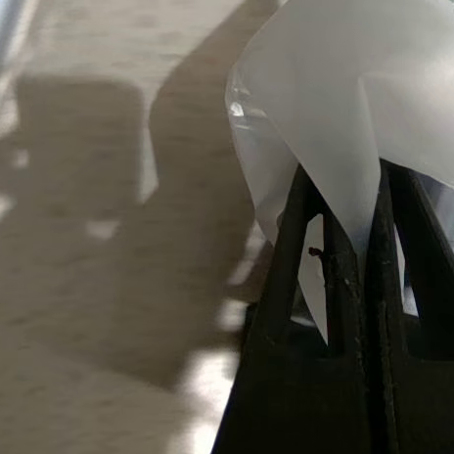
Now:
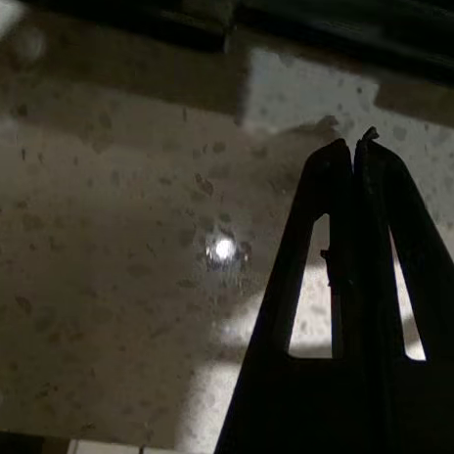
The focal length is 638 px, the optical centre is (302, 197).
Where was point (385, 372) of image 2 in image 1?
on the gripper
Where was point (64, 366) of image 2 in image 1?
out of view
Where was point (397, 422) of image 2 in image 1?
on the gripper
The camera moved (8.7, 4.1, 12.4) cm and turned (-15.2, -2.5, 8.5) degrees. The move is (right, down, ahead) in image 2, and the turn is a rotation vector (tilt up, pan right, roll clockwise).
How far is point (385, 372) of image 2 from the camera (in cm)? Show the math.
In image 1: it moves with the camera, so can't triangulate
Estimated depth ≈ 8.3 cm
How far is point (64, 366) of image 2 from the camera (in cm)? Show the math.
In image 1: out of view, so can't triangulate
Estimated depth ≈ 17.1 cm
